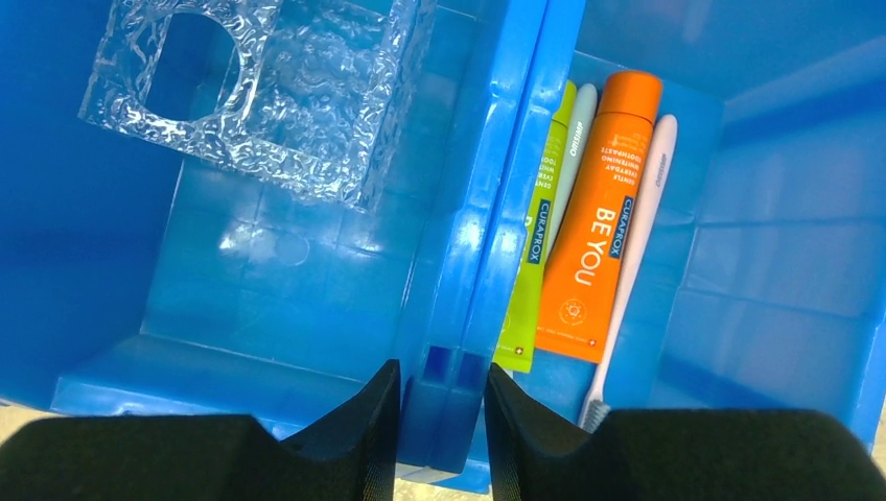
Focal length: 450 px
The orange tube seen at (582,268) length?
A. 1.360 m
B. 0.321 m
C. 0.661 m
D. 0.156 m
D.

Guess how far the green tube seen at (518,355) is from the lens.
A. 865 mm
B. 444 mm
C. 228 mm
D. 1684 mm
C.

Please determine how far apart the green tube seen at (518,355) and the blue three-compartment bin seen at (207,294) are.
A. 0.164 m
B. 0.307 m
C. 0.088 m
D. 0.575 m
A.

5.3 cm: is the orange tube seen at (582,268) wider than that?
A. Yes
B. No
B.

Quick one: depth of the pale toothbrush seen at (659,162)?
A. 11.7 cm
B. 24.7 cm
B.

